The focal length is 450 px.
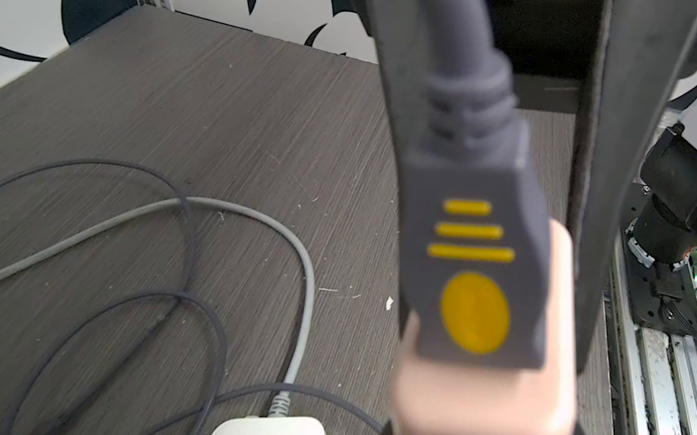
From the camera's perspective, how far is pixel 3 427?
1.237 ft

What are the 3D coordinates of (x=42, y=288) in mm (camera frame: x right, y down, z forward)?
(-238, 52, 453)

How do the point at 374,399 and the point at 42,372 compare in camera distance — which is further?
the point at 42,372

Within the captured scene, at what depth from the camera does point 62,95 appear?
638 mm

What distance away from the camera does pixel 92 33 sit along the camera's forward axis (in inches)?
29.29

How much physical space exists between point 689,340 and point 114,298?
524 millimetres

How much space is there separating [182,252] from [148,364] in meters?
0.105

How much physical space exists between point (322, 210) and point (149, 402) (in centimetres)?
21.3

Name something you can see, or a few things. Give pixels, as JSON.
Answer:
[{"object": "grey cable plug", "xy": [472, 251]}]

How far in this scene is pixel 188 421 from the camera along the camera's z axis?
0.373m

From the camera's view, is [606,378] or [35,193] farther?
[35,193]

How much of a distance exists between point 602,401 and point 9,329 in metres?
0.473

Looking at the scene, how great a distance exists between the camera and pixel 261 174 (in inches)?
21.50

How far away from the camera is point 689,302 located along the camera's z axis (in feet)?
1.303

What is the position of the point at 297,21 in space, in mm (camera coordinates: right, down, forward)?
(-76, -304, 778)

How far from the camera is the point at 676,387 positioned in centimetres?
36.1

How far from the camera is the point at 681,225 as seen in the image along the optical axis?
379 millimetres

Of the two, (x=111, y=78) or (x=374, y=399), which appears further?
(x=111, y=78)
